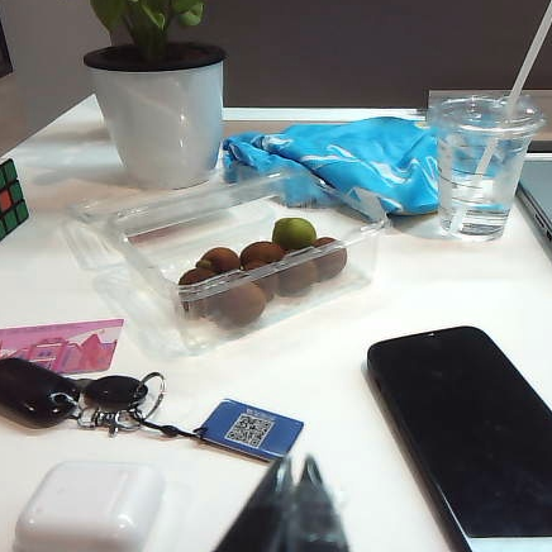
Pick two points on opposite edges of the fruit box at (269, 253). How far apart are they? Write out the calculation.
Physical size ≈ 21.9 cm
Edge pixels: (96, 286), (380, 232)
Size in the image = sqrt((380 - 96)^2 + (286 - 232)^2) = 289 px
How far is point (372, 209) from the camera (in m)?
0.53
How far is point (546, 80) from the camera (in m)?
0.79
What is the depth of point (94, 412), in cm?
32.1
